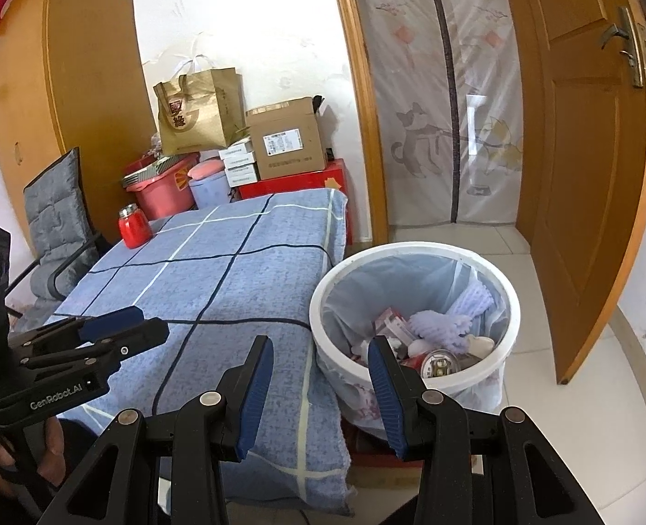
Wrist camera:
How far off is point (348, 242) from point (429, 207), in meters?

0.605 m

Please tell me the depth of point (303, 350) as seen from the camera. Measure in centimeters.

27.8 cm

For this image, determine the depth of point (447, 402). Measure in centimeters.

7.1 cm

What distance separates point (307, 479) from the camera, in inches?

7.7 in

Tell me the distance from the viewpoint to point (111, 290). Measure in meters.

0.445 m

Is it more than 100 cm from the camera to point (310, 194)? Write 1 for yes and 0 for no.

0

